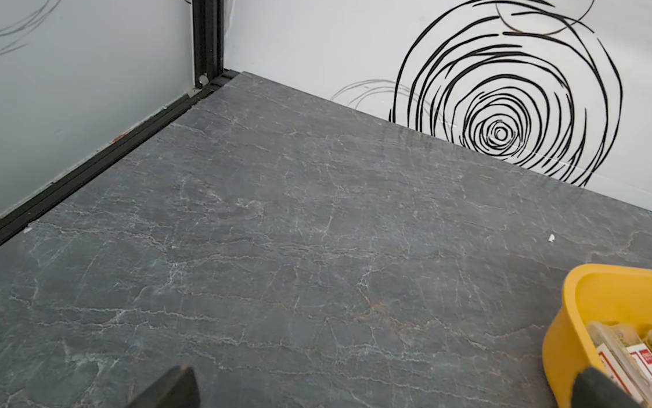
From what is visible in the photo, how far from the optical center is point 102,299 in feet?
0.957

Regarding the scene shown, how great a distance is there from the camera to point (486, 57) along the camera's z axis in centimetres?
48.4

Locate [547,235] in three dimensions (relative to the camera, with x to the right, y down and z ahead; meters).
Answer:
(0.248, 0.033, 0.406)

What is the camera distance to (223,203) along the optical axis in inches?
14.55

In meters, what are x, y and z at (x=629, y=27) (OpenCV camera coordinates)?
(0.373, -0.202, 0.408)

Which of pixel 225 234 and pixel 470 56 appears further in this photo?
pixel 470 56

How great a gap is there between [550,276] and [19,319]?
41.3cm

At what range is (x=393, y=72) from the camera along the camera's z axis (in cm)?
53.5

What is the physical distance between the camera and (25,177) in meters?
0.397

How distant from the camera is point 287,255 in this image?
0.338 meters

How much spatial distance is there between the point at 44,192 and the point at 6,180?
34mm

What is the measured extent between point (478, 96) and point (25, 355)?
51.1cm

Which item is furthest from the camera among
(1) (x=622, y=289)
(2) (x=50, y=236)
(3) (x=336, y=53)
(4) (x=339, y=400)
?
(3) (x=336, y=53)

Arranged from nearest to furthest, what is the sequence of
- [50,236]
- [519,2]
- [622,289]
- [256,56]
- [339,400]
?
1. [339,400]
2. [622,289]
3. [50,236]
4. [519,2]
5. [256,56]

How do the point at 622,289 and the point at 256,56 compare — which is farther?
the point at 256,56

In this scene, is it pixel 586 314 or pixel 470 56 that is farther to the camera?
pixel 470 56

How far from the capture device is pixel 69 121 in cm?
41.7

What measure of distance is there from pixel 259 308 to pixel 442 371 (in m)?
0.138

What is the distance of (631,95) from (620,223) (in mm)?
160

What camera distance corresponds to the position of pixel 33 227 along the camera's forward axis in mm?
325

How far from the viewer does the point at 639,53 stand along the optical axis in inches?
16.51

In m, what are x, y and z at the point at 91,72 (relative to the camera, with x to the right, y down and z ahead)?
(-0.230, -0.126, 0.420)

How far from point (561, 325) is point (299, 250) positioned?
0.681ft
